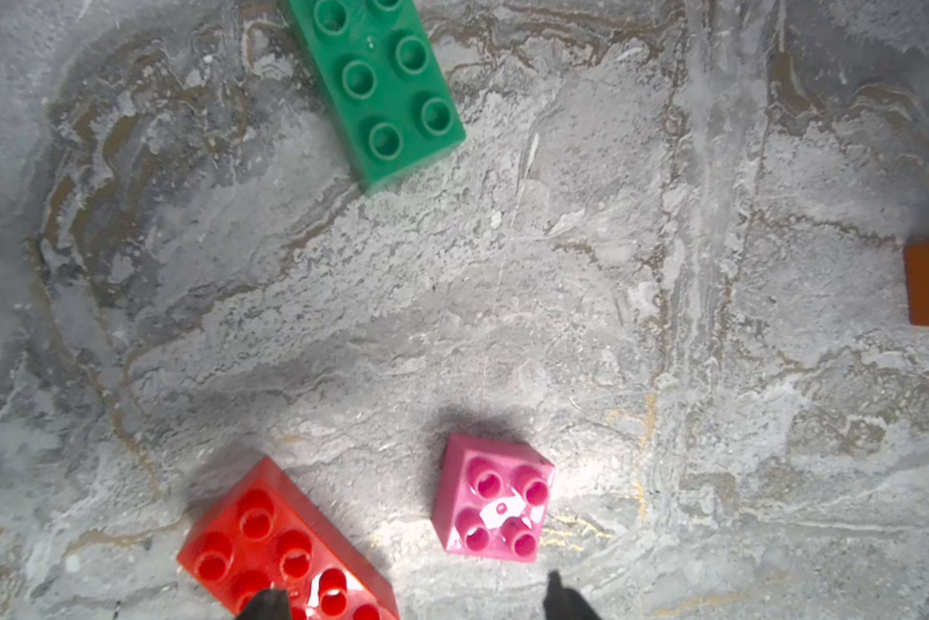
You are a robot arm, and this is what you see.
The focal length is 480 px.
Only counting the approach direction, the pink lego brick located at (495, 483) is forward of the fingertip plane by 0.054 metres.
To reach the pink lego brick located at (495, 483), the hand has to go right.
